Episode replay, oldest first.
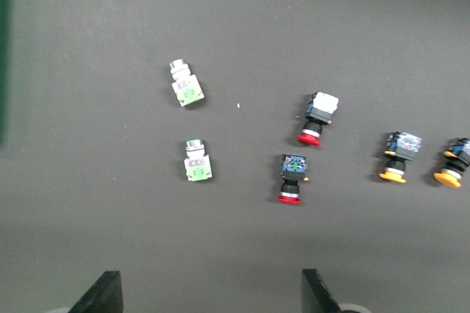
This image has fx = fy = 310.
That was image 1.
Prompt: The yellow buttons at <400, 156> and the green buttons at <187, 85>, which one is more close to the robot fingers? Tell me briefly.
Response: I'd say the green buttons.

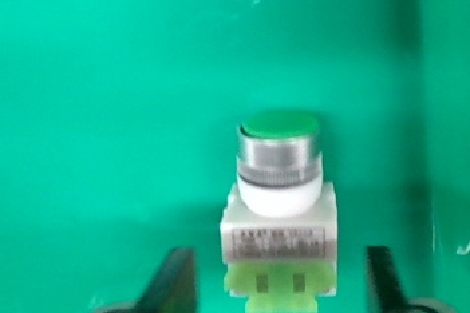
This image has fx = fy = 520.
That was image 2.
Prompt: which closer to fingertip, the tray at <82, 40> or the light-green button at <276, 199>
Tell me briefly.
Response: Go with the light-green button.

